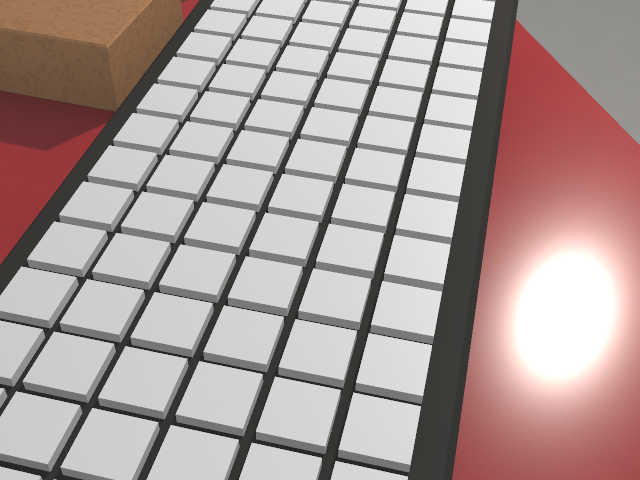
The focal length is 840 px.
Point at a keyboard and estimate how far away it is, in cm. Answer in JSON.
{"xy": [265, 253], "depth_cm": 23.2}
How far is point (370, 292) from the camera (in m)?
0.23
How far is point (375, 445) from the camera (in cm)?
18.6
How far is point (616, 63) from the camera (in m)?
1.96
